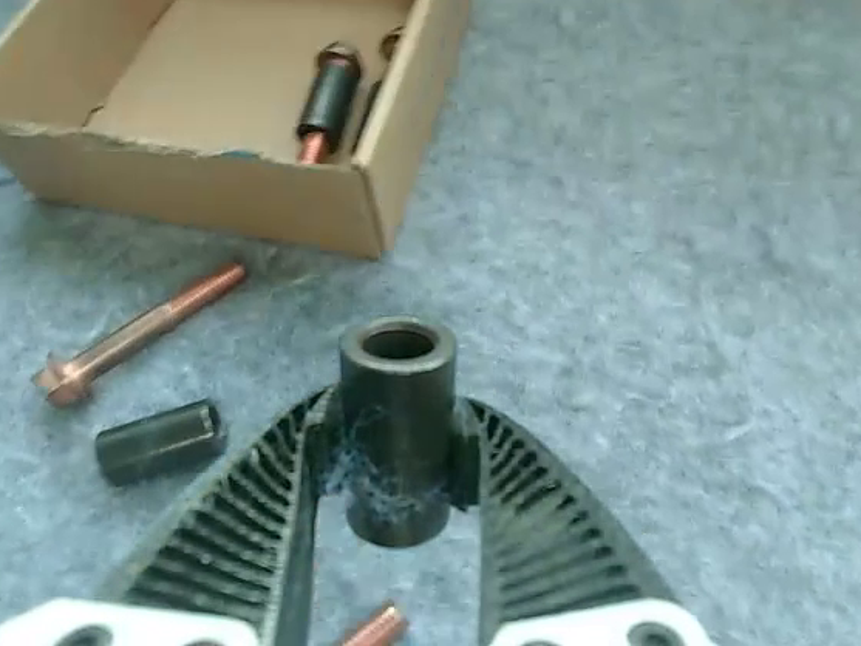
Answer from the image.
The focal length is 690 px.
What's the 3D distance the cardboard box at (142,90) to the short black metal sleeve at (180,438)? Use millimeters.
Approx. 172 mm
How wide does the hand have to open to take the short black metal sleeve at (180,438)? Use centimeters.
Approx. 1.7 cm
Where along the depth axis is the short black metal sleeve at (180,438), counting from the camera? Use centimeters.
Approx. 20.4 cm
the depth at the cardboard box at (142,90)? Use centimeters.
Approx. 30.6 cm
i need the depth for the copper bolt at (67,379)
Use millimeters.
Approx. 216 mm
